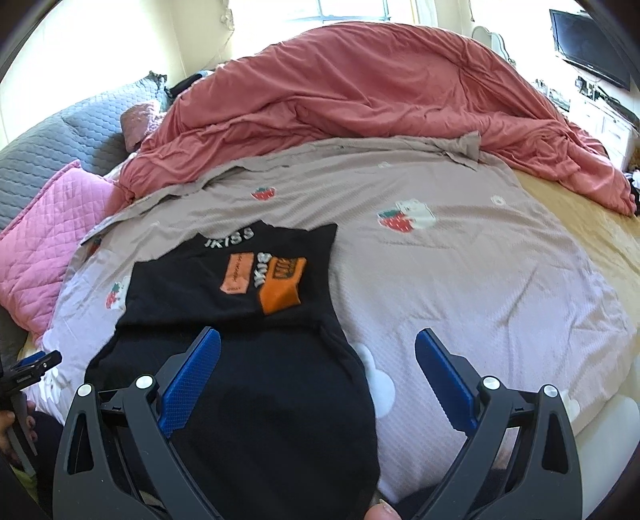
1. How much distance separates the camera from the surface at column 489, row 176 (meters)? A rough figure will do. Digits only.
0.46
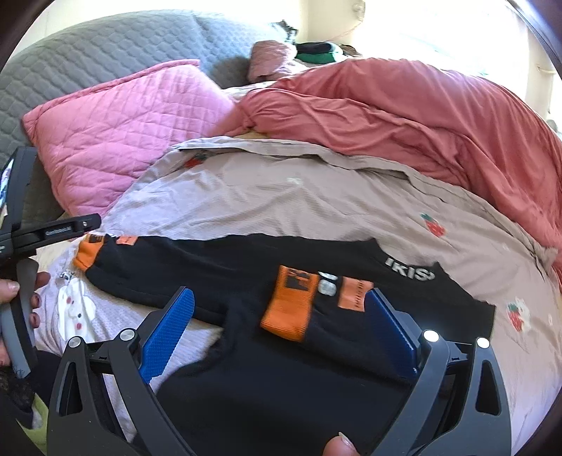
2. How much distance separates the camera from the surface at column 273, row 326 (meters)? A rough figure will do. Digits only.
0.22
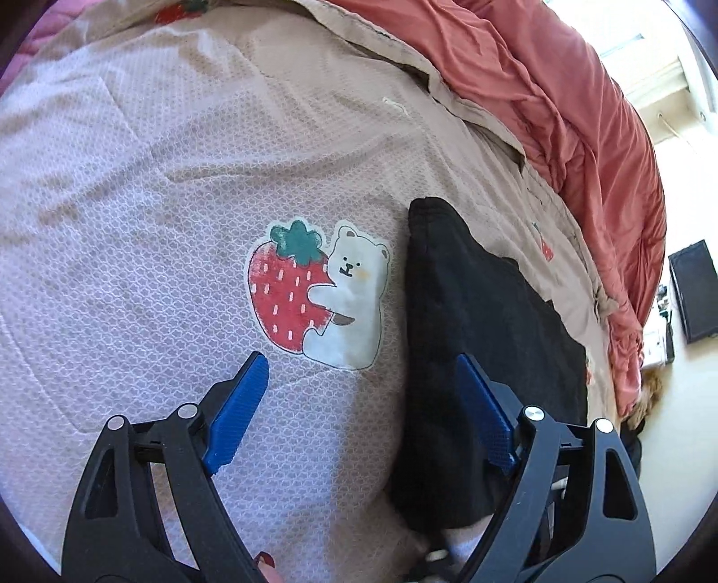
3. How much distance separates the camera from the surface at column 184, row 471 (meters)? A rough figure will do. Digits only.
0.05
